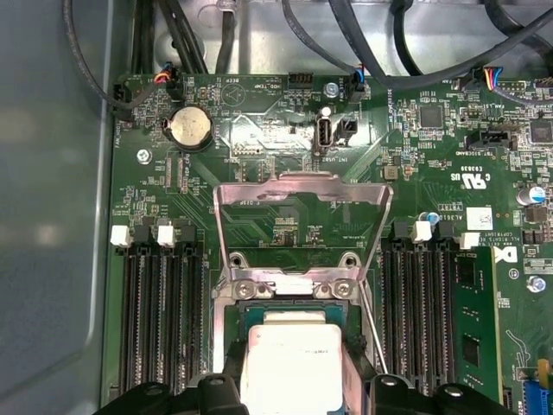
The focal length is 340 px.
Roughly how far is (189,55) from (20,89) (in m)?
0.099

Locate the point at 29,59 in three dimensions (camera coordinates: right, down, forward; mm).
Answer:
(-83, -52, 114)

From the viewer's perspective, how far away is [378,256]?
0.168 meters

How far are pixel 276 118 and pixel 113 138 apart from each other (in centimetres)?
8.4

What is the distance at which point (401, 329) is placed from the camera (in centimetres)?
16.3

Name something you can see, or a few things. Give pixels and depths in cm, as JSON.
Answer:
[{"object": "motherboard", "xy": [414, 164], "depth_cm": 17.4}]

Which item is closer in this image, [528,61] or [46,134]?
[46,134]

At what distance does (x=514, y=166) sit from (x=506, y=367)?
101 millimetres

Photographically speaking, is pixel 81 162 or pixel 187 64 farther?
pixel 187 64

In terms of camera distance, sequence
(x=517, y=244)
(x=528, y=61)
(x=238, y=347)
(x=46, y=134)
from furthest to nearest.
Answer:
(x=528, y=61) > (x=517, y=244) > (x=238, y=347) > (x=46, y=134)

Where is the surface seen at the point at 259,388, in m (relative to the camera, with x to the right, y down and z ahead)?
(-0.007, 0.078, 0.151)

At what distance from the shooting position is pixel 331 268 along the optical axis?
16.5cm

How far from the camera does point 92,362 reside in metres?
0.155

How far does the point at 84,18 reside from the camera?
0.489 feet

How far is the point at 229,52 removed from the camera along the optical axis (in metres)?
0.194

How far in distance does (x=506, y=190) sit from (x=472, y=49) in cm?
8.6

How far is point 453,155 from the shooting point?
175 mm

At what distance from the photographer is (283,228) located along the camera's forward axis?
0.170 metres
